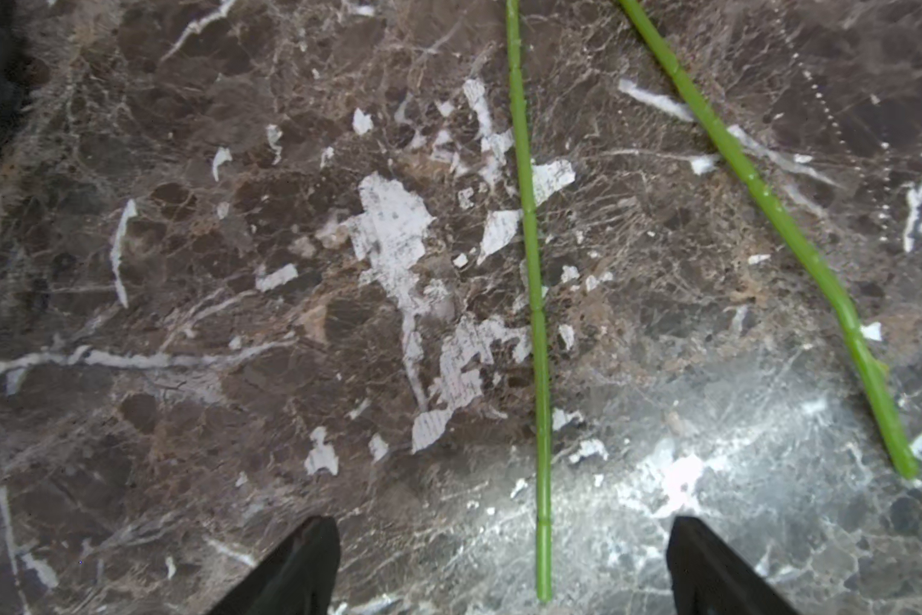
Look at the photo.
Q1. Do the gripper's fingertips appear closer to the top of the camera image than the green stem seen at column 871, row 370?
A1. No.

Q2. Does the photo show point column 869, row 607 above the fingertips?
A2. No.

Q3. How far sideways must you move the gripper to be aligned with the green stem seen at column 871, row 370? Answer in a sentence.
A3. Lining my fingers up with the green stem seen at column 871, row 370 takes a sideways move of 4.9 inches to the right.

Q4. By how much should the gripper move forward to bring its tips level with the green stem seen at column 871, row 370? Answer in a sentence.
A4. The axial distance from the jaws to the green stem seen at column 871, row 370 is 2.0 inches.

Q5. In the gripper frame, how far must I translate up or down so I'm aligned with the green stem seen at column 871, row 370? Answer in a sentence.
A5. The up/down move of the end effector in its own frame that lines it up with the green stem seen at column 871, row 370 is 0.3 inches up.

